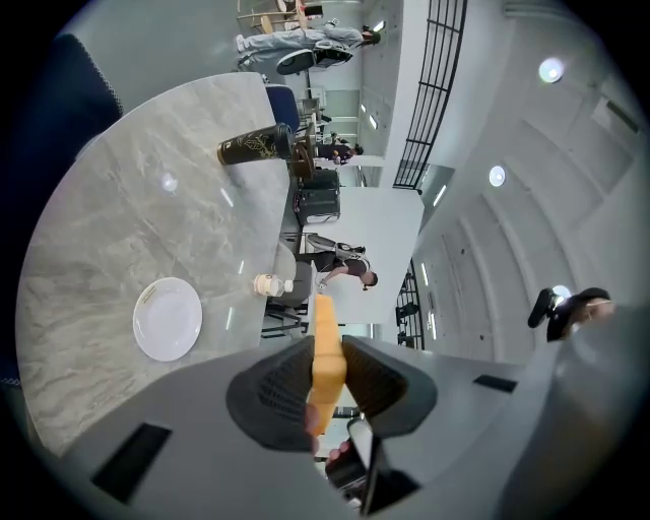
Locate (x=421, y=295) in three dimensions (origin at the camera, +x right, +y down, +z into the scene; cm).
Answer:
(390.5, 147.3, 564.4)

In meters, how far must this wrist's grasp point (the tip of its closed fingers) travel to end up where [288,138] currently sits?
0.347

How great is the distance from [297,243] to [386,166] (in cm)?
319.5

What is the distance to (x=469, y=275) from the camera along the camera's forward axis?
13.394 ft

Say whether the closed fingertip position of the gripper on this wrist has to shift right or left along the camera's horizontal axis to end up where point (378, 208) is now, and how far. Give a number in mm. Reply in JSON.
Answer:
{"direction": "right", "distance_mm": 1302}

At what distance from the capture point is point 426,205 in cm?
522.3

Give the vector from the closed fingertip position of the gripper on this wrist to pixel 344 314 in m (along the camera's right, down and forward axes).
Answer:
(0.323, 0.976, 2.647)

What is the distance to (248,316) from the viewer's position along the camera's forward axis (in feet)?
1.489

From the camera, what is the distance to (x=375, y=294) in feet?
9.472

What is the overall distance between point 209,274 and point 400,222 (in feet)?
12.961

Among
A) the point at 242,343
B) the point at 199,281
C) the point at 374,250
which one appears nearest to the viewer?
the point at 199,281

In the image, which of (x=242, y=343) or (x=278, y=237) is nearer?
(x=242, y=343)

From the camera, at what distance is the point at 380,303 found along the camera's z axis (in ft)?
9.311

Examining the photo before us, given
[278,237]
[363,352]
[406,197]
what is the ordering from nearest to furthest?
[363,352] → [278,237] → [406,197]

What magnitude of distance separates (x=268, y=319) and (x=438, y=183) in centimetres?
633.9

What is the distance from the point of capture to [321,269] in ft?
6.856

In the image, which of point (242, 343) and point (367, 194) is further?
point (367, 194)

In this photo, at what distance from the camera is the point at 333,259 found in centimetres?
206.6

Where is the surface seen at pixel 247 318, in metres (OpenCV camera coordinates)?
(-0.259, 0.193, 0.448)

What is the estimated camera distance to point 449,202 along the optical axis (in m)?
4.407

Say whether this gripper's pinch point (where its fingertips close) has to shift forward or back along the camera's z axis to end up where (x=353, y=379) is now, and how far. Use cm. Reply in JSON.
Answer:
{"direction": "back", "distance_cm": 2.2}

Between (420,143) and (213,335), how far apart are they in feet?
16.747

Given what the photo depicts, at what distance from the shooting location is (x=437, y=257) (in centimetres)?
585.2

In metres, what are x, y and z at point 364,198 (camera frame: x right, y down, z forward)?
(0.985, -1.621, 3.859)

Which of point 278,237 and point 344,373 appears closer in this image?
point 344,373

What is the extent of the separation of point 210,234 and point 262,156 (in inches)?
8.27

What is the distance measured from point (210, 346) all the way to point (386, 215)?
13.030ft
